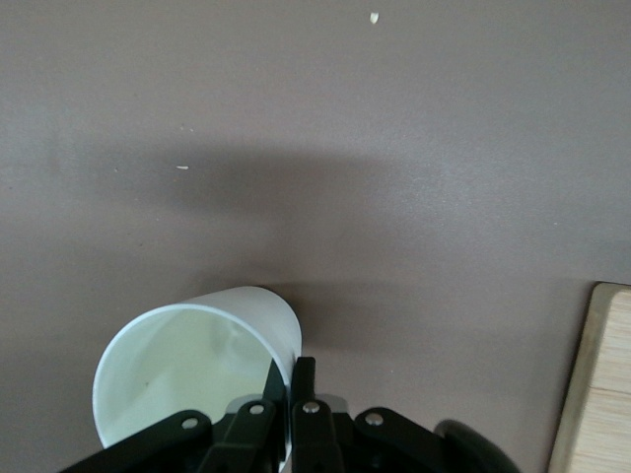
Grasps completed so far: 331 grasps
[request] How far is the point at column 63, row 203 to the point at column 83, row 79? Give it in centimetres. Just the number.
[reply] 7.0
[request] What is the Euclidean distance between the wooden board at column 597, row 383 and the point at column 345, row 428? Give it in centimetres. Just the number.
[reply] 15.8
[request] Give me the depth of the wooden board at column 597, row 383. Give it in centimetres. Just the number.
[reply] 19.4
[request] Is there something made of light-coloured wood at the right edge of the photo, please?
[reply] Yes, there is.
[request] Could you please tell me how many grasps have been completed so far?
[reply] 331 grasps
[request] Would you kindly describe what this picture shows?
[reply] A black gripper holds the rim of a white cup over a plain grey-brown surface, with the corner of a light wooden piece at the right edge.
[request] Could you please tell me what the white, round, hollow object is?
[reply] It is a white cup.
